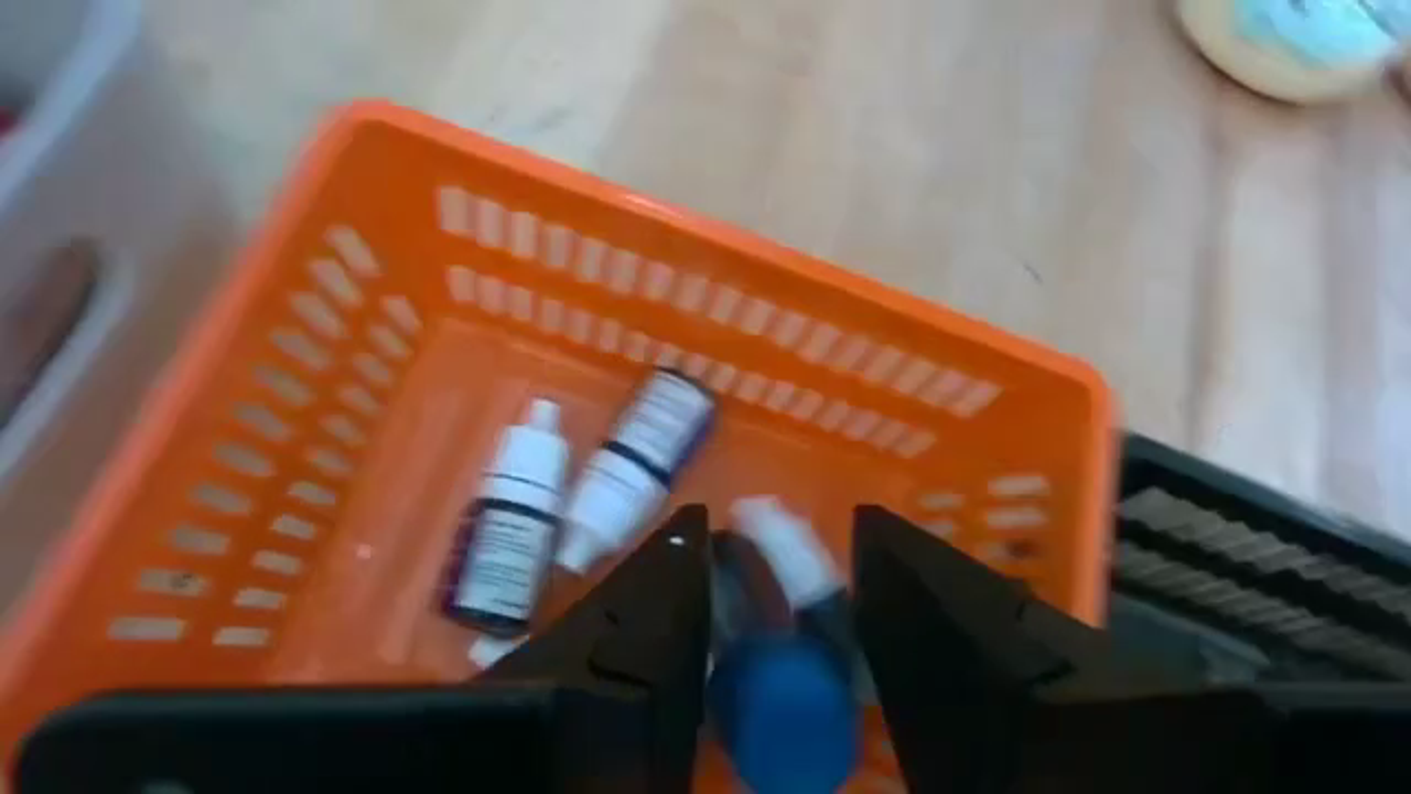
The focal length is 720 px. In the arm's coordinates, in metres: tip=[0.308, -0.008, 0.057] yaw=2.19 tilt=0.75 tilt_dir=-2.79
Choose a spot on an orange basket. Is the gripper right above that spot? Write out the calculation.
Orange basket: at (464, 283)
Spot straight below the gripper: (691, 580)
Gap right in the image ≈ -0.057 m
Gap up in the image ≈ 0.061 m
Image right, in the arm's axes = (cos(yaw), sin(yaw)) = (cos(2.19), sin(2.19)) = (-0.580, 0.814)
Image up, in the arm's axes = (-sin(yaw), cos(yaw)) = (-0.814, -0.580)
Move = gap right * image right + gap up * image up = -0.057 * (-0.580, 0.814) + 0.061 * (-0.814, -0.580) = (-0.017, -0.082) m
Target = tip + move = (0.308, -0.008) + (-0.017, -0.082) = (0.291, -0.090) m
Length of the move = sqrt((-0.017)^2 + (-0.082)^2) = 0.084 m
Lined up (within 0.02 m)? 0.084 >= 0.02, so no
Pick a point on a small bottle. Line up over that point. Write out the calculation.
Small bottle: at (512, 517)
Spot straight below the gripper: (691, 580)
Gap right in the image ≈ -0.041 m
Gap up in the image ≈ 0.010 m
Image right, in the arm's axes = (cos(yaw), sin(yaw)) = (cos(2.19), sin(2.19)) = (-0.580, 0.814)
Image up, in the arm's axes = (-sin(yaw), cos(yaw)) = (-0.814, -0.580)
Move = gap right * image right + gap up * image up = -0.041 * (-0.580, 0.814) + 0.010 * (-0.814, -0.580) = (0.016, -0.039) m
Target = tip + move = (0.308, -0.008) + (0.016, -0.039) = (0.324, -0.047) m
Length of the move = sqrt(0.016^2 + (-0.039)^2) = 0.042 m
Lined up already (within 0.02 m)? 0.042 >= 0.02, so no
